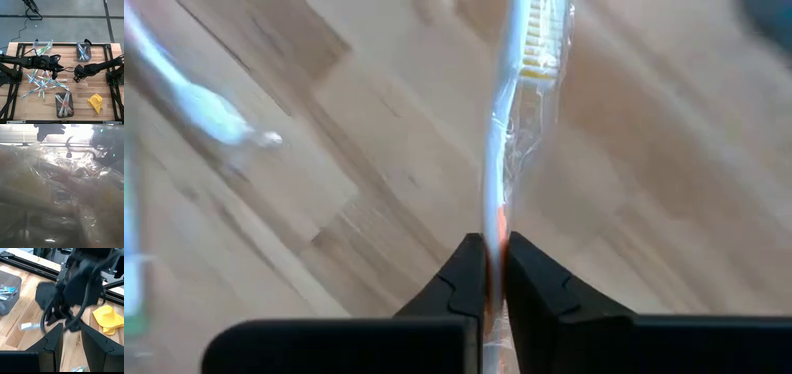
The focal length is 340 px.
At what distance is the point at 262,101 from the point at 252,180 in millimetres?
38

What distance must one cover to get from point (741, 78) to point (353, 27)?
0.575 ft

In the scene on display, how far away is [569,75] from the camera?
150mm

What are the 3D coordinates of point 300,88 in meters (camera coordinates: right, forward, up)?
(-0.077, 0.157, 0.047)

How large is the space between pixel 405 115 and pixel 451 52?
0.115 ft

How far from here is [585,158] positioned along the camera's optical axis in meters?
0.148

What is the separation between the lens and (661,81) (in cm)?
14.7

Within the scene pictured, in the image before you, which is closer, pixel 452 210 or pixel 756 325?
pixel 756 325

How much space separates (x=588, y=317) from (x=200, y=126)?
17.1 cm

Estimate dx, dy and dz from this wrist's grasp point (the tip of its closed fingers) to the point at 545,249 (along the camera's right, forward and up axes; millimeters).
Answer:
(25, 39, -10)

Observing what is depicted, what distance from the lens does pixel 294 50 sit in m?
0.158

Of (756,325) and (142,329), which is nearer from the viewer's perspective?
(756,325)

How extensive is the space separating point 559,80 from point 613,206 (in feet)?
0.198

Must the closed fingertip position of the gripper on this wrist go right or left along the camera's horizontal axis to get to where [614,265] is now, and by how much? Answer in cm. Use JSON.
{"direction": "right", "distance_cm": 5.5}

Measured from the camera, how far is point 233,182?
15.8cm

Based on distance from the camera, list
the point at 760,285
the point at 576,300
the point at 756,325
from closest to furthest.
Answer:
the point at 756,325 < the point at 576,300 < the point at 760,285

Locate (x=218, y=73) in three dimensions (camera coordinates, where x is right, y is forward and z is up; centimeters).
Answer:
(-11.8, 16.0, 5.5)

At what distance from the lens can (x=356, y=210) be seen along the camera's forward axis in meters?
0.154

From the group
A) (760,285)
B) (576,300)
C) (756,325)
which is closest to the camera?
(756,325)

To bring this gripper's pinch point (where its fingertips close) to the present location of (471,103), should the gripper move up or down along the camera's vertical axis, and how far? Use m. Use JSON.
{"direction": "up", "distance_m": 0.056}

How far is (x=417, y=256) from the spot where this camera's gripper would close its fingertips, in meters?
0.055

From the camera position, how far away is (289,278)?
6.11 inches

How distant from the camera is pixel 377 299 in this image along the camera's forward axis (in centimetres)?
15.2

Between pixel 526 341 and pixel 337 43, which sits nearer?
pixel 526 341

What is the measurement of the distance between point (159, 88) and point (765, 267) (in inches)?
11.34

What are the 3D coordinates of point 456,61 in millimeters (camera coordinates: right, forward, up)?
(-4, 153, 57)

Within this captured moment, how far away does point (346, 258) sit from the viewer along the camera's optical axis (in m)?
0.154
